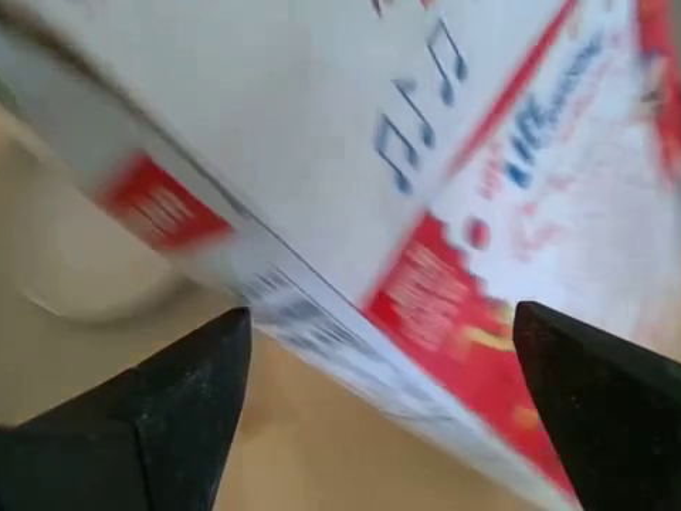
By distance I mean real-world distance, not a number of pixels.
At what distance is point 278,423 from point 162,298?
5.39 inches

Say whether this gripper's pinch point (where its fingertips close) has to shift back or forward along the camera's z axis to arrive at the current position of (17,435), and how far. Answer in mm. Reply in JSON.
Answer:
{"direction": "back", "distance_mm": 70}

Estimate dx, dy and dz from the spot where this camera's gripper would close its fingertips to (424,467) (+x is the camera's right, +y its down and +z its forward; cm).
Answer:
(4.1, 10.8, 16.6)

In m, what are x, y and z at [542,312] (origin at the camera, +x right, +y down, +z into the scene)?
(0.042, 0.012, 0.098)

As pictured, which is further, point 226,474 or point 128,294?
point 128,294

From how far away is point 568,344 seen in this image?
0.085 meters

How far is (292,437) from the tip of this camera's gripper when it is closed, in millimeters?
217

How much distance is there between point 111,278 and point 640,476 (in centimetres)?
38.7

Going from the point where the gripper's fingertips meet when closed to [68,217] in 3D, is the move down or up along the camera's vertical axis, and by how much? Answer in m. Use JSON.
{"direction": "up", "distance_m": 0.053}

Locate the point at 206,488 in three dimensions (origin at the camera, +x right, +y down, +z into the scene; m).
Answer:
(-0.024, 0.041, 0.080)

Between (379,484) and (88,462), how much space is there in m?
0.259

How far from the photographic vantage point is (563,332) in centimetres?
8.7

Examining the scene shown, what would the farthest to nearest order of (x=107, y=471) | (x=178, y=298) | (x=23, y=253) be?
(x=23, y=253) > (x=178, y=298) > (x=107, y=471)

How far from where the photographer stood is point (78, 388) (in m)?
0.343

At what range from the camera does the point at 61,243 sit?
0.405 metres

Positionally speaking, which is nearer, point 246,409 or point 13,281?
point 246,409

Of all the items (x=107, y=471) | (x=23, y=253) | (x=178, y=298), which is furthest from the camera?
(x=23, y=253)

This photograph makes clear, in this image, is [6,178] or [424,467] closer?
[424,467]

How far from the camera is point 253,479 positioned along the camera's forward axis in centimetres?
29.2

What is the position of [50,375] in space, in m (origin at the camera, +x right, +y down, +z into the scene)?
(-0.225, 0.093, 0.352)

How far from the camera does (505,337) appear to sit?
0.458 feet

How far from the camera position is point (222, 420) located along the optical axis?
8.7 centimetres

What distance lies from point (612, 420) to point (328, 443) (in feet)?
0.798

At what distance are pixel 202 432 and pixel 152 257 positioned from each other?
33.0 cm

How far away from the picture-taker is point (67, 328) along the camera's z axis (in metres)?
0.368

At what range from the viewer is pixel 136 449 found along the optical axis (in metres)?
0.058
